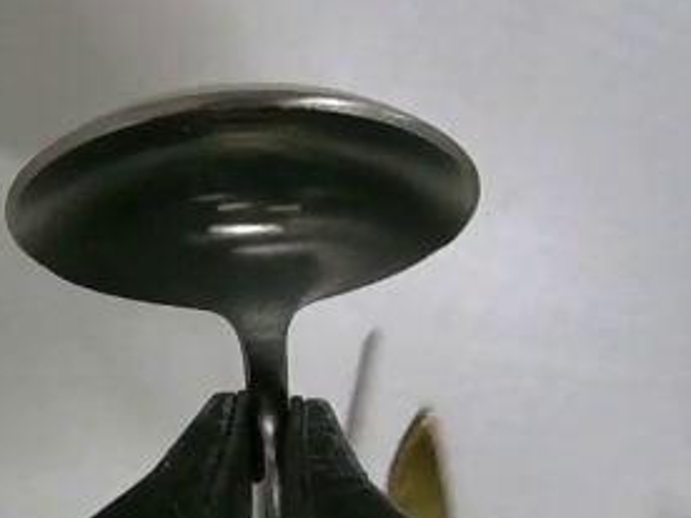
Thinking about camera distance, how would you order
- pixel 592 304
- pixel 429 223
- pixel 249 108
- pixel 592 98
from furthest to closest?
pixel 592 304
pixel 592 98
pixel 429 223
pixel 249 108

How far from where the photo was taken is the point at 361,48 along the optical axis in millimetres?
157

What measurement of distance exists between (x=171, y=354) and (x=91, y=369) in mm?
15

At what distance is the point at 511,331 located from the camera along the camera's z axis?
196mm

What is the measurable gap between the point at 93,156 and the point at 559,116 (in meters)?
0.083

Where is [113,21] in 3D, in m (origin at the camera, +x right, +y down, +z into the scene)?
(-0.035, -0.035, 0.147)

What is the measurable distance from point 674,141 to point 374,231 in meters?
0.074

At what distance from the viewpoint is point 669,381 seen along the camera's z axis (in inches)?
8.37

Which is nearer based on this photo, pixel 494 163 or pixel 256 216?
pixel 256 216

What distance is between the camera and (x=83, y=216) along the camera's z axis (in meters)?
0.127

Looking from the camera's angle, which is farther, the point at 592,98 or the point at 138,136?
the point at 592,98

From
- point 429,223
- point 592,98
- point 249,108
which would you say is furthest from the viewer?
point 592,98

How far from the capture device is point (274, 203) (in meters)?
0.124

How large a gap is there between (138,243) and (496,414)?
0.106 m

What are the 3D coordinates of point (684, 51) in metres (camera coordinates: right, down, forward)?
(0.057, -0.035, 0.169)

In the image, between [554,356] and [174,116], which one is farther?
[554,356]

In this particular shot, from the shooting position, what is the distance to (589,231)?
0.186m

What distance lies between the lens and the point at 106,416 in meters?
0.188

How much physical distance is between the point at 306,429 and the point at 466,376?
0.083 m

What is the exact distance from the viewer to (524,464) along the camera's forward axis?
219mm

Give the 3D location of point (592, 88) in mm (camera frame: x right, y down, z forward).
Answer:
(42, -29, 169)

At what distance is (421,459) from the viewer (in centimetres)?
21.0
